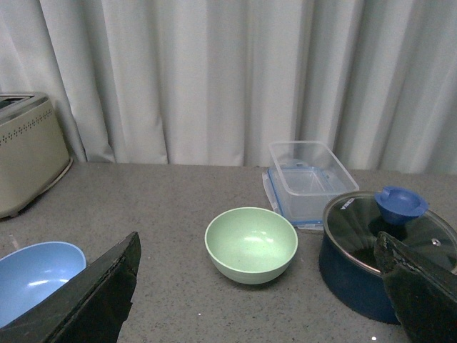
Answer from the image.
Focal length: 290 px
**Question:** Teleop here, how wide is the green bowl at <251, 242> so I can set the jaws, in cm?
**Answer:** 12.8 cm.

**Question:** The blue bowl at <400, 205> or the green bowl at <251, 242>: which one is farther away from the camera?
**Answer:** The green bowl.

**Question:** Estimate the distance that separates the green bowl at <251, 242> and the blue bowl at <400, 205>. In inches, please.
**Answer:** 8.7 in.

